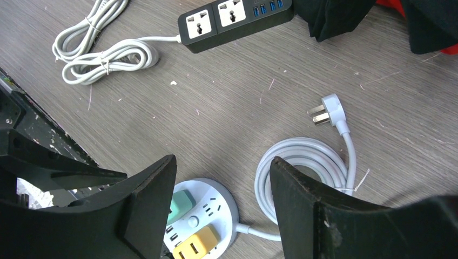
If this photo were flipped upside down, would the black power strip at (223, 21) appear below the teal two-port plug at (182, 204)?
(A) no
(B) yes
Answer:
B
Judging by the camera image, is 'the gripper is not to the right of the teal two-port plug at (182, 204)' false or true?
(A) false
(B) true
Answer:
A
